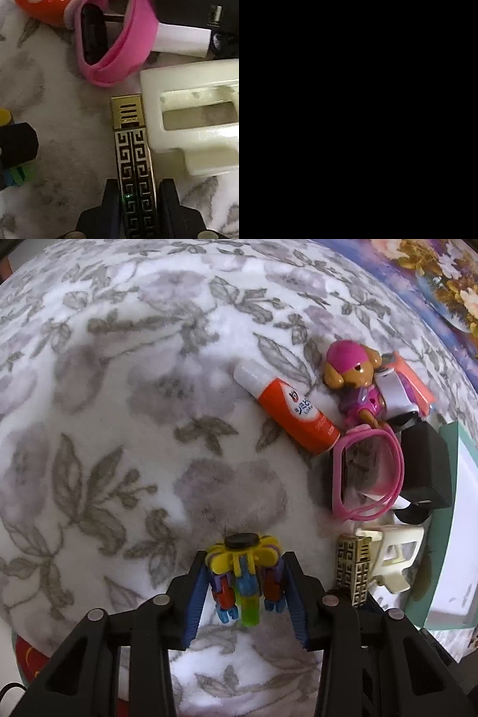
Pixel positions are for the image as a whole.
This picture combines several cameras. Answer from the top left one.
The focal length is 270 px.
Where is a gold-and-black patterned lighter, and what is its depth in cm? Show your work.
Pixel: (136, 163)
Opposite edges: (119, 187), (155, 183)
Span in the image = √((155 - 119)² + (187 - 183)²) = 36 px
Actual span ≈ 1.5 cm
Distance = focal length · actual span / span in the image = 270 · 1.5 / 36 = 11.2 cm
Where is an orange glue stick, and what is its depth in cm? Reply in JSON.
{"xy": [46, 1], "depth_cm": 14.0}
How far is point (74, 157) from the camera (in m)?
0.135
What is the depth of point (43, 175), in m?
0.134
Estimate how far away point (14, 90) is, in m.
0.150
